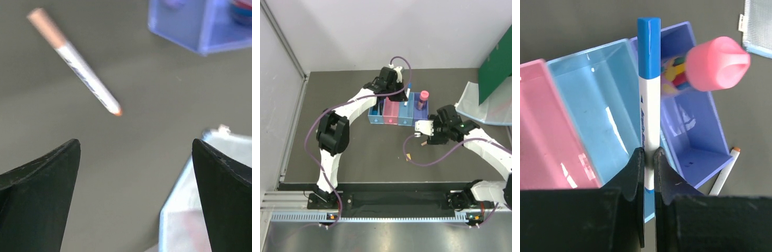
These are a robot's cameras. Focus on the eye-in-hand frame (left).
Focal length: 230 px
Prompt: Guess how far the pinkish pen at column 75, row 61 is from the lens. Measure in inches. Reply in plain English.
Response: From where the picture was taken, the pinkish pen at column 75, row 61 is about 7.7 inches away.

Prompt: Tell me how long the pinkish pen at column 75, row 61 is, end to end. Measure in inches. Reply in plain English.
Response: Lengthwise, the pinkish pen at column 75, row 61 comes in at around 4.9 inches.

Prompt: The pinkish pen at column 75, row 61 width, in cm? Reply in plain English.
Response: The true width of the pinkish pen at column 75, row 61 is 1.4 centimeters.

